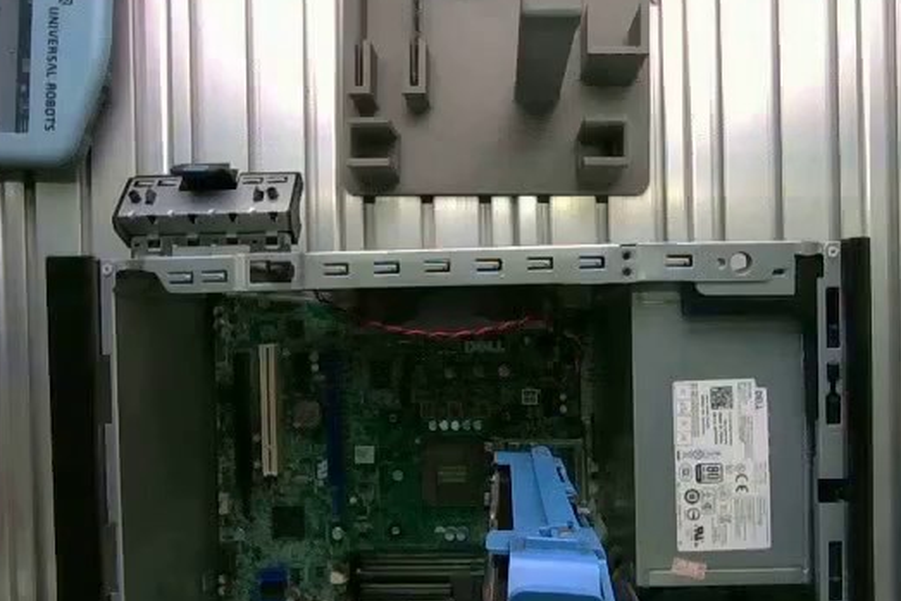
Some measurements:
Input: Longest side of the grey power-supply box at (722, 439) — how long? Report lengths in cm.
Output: 12.2
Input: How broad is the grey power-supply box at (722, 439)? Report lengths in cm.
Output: 8.0
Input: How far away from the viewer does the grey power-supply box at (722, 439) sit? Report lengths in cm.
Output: 30.6
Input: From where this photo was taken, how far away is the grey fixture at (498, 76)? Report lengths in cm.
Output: 45.3
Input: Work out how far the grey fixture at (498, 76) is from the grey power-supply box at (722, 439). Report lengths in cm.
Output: 28.4
